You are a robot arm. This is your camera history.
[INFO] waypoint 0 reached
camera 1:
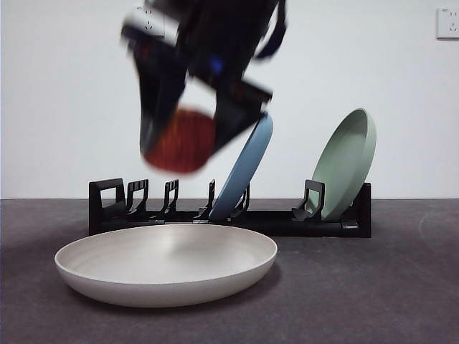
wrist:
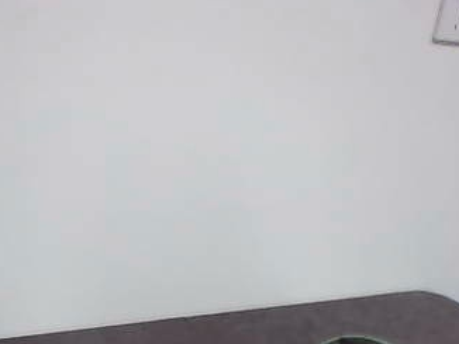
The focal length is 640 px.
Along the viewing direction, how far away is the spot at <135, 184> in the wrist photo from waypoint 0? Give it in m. About 0.919m.
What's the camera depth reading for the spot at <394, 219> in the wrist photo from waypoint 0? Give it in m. About 1.175m.
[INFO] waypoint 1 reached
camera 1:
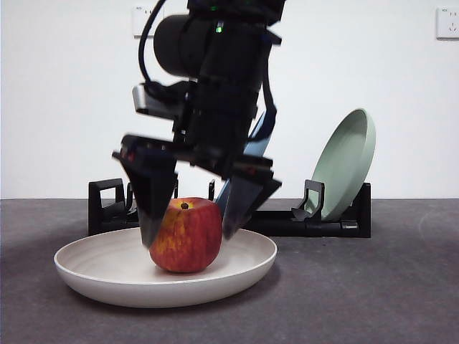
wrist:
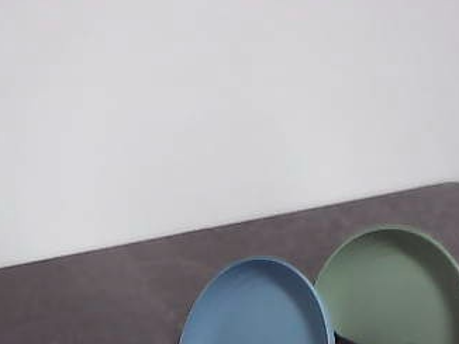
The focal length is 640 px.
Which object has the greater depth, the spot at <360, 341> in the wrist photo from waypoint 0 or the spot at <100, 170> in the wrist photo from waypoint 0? The spot at <100, 170> in the wrist photo from waypoint 0.
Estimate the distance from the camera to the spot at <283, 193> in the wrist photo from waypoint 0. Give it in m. About 1.045m.
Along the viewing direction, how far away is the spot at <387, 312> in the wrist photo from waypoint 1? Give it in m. About 0.676m.
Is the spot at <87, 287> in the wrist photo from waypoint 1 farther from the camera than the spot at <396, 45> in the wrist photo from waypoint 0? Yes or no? No.
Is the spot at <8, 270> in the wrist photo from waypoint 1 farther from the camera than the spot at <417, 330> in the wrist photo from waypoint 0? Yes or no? No.
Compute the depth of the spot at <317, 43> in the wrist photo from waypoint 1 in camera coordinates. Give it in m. About 1.000m.
